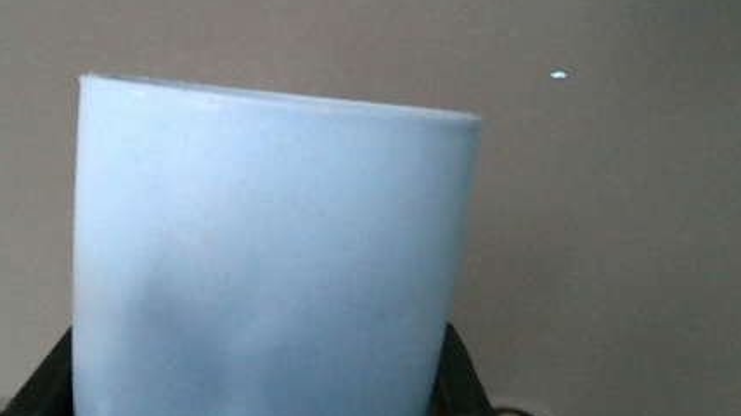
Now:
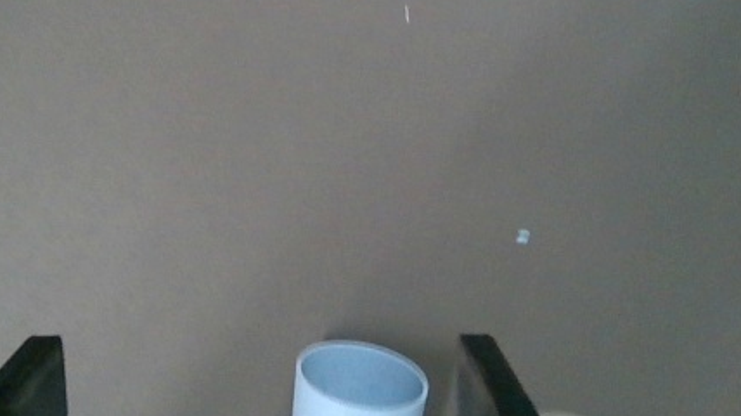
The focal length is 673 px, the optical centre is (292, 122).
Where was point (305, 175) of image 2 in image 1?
[304, 43]
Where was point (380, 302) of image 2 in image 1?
hidden
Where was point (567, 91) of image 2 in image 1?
out of view
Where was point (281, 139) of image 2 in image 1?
[271, 9]
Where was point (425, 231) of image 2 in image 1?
[445, 81]
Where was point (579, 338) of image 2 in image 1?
[650, 176]
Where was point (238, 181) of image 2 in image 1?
[238, 61]
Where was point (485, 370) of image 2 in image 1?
on the gripper
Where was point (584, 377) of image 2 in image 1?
[662, 218]
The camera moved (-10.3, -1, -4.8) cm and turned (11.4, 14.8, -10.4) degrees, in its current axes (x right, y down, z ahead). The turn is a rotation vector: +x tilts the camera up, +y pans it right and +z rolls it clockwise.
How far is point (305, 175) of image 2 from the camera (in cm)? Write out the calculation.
In image 1: (304, 43)
Lens distortion: small
Corrected for the turn = (304, 43) rotated by (-11.4, -14.8, 10.4) degrees = (130, 164)
Shift in x = 130 − 305 = -175 px
Pixels from centre = 130 − 292 = -162 px
Depth = (focal length × move right − pixels from centre × move ahead) / shift = (673 × (-10.3) − (-162) × (-4.8)) / (-175) = (-6931.9 − 777.6) / (-175) = -7709.5 / (-175) = 44.1 cm
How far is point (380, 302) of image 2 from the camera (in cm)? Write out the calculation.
In image 1: hidden, so can't triangulate
Depth by eye ≈ 43.7 cm
